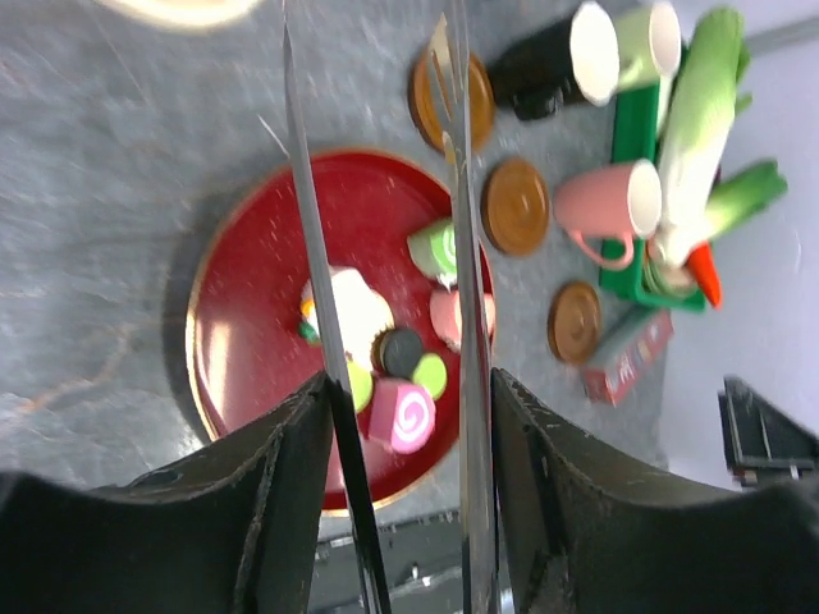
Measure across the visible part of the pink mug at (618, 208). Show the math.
True size ≈ 10.2 cm
Edge pixels: (585, 174), (647, 237)
Size in pixels = √((647 - 585)² + (237 - 174)²) = 88 px
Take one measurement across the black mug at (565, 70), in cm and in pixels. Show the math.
True size ≈ 11.2 cm
Edge pixels: (510, 104), (616, 40)
Size in pixels = √((616 - 510)² + (104 - 40)²) = 124 px
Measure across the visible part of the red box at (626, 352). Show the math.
True size ≈ 7.7 cm
Edge pixels: (606, 335), (646, 369)
Size in pixels = √((646 - 606)² + (369 - 335)²) = 52 px
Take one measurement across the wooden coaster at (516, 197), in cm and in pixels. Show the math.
True size ≈ 10.6 cm
Edge pixels: (515, 157), (515, 255)
Size in pixels = 255 - 157 = 98 px
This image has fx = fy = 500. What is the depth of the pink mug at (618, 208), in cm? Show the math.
Depth = focal length · true size / size in pixels = 500 · 10.2 / 88 = 58.0 cm
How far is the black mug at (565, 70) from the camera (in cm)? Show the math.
Depth = focal length · true size / size in pixels = 500 · 11.2 / 124 = 45.2 cm
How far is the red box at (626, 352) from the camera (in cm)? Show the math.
Depth = focal length · true size / size in pixels = 500 · 7.7 / 52 = 74.0 cm
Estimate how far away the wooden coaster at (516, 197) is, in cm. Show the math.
Depth = focal length · true size / size in pixels = 500 · 10.6 / 98 = 54.1 cm
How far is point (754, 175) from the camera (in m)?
0.700
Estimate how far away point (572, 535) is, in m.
0.064
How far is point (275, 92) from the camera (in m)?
0.377
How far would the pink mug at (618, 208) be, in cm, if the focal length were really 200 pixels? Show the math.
Depth = focal length · true size / size in pixels = 200 · 10.2 / 88 = 23.2 cm
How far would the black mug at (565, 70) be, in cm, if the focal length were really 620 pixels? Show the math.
Depth = focal length · true size / size in pixels = 620 · 11.2 / 124 = 56.0 cm
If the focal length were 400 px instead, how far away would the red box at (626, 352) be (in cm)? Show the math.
Depth = focal length · true size / size in pixels = 400 · 7.7 / 52 = 59.2 cm
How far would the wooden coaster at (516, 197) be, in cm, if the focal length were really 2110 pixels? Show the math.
Depth = focal length · true size / size in pixels = 2110 · 10.6 / 98 = 228.2 cm
